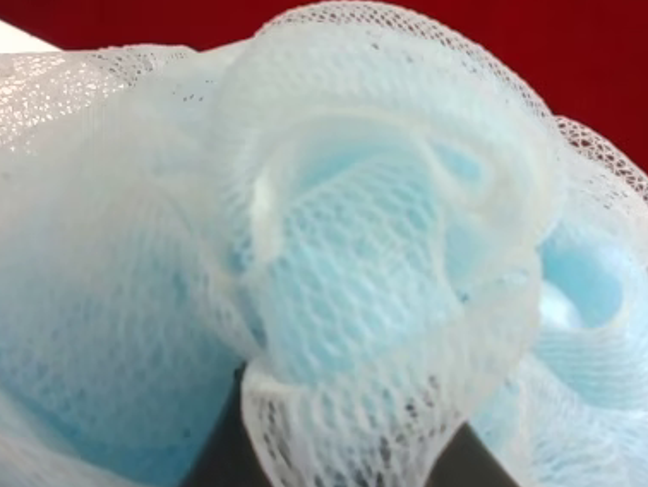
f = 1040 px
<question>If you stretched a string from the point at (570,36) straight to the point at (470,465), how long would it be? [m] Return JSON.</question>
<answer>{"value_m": 0.336}</answer>
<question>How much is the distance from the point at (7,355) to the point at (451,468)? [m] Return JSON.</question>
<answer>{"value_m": 0.056}</answer>
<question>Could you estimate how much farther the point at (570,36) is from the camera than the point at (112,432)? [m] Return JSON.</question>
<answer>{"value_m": 0.286}</answer>
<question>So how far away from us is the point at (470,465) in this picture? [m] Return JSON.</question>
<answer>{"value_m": 0.086}</answer>
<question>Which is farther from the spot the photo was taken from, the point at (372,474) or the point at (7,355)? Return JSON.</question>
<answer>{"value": "point at (7,355)"}</answer>
